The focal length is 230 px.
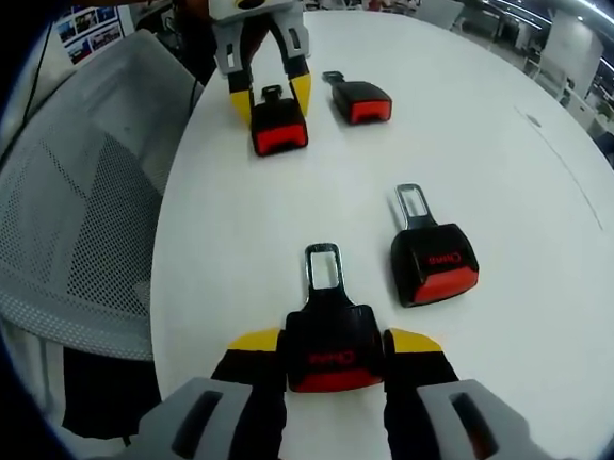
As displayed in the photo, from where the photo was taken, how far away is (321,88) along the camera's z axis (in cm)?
28.7

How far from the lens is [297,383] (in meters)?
0.098

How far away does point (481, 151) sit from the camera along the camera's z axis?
21.2 cm

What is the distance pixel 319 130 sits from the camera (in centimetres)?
23.3

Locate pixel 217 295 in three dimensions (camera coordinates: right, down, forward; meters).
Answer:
(-0.064, 0.045, 0.146)

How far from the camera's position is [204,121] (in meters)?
0.271

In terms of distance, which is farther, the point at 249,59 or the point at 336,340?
the point at 249,59

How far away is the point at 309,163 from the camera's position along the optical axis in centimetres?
20.5

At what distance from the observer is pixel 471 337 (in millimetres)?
114

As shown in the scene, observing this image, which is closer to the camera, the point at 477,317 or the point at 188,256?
the point at 477,317

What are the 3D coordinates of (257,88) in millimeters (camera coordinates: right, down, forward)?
(-83, -223, 302)

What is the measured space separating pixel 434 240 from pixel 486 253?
7.3 cm

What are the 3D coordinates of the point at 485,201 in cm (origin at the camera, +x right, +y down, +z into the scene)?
(17.6, -3.0, 17.2)

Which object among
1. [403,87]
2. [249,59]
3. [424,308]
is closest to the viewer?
[424,308]

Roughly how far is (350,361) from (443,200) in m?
0.158

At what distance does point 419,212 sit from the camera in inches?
6.31

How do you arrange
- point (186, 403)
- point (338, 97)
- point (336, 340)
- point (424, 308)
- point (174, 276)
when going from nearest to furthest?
1. point (186, 403)
2. point (336, 340)
3. point (424, 308)
4. point (174, 276)
5. point (338, 97)

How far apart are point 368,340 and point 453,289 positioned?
0.207 ft

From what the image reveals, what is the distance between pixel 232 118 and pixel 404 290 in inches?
11.10

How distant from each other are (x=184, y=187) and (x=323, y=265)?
0.162 m

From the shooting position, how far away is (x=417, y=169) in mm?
195

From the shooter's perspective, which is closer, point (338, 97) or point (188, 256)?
point (188, 256)

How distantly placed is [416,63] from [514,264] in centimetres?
43.7
